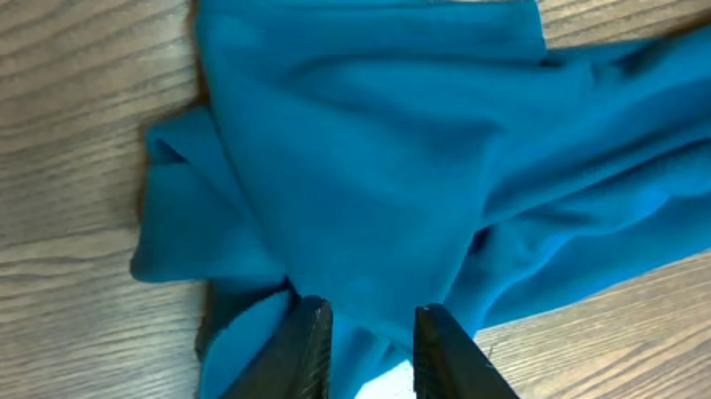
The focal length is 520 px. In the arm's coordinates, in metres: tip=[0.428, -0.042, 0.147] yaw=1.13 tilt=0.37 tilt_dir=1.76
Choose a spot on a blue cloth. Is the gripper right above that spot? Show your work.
Blue cloth: pixel (418, 162)
Spot straight below the gripper: (281, 148)
Error right in the image ≈ 0.059 m
Error up in the image ≈ -0.009 m
Image right, in the arm's axes = (cos(yaw), sin(yaw)) = (cos(1.13), sin(1.13)) = (0.427, 0.904)
Image up, in the arm's axes = (-sin(yaw), cos(yaw)) = (-0.904, 0.427)
Move = error right × image right + error up × image up = 0.059 × (0.427, 0.904) + (-0.009) × (-0.904, 0.427) = (0.033, 0.049) m
New position = tip + move = (0.428, -0.042) + (0.033, 0.049) = (0.461, 0.007) m
Length of the move = √(0.033² + 0.049²) = 0.059 m
Lined up (within 0.02 m)? 0.059 ≥ 0.02, so no
